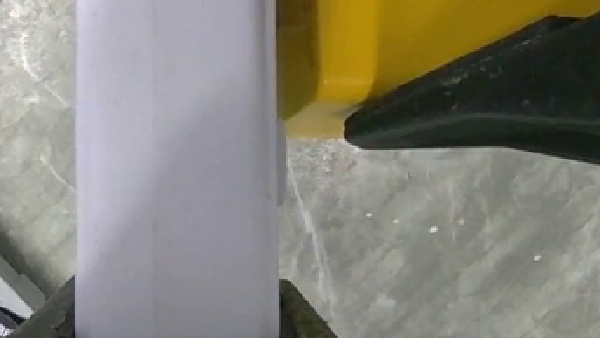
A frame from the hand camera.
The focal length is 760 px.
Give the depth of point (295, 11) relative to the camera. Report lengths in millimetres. 143
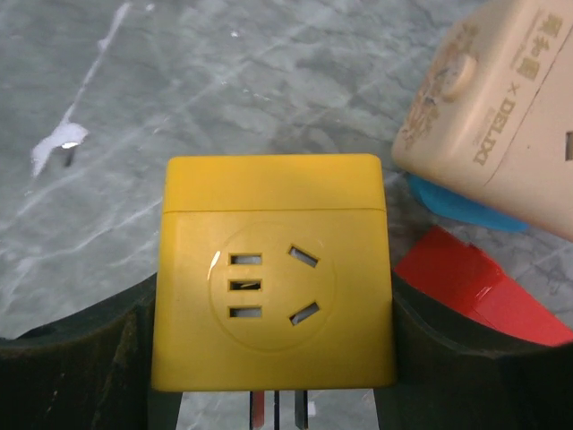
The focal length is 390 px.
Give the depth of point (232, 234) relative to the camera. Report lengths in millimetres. 97
